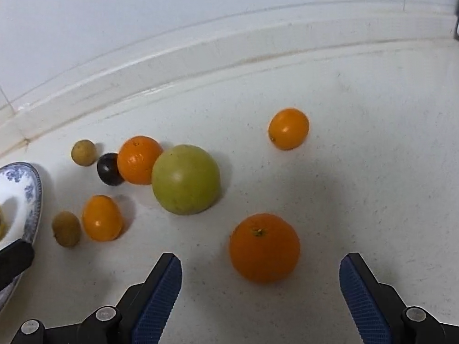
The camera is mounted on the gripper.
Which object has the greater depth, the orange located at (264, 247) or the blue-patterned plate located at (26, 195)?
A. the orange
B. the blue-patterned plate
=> B
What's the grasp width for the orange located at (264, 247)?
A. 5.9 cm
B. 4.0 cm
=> B
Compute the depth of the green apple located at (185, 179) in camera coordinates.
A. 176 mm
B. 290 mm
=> A
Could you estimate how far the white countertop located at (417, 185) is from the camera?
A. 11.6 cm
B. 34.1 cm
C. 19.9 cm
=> C
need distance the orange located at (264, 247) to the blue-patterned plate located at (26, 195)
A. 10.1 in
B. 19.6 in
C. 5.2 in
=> A
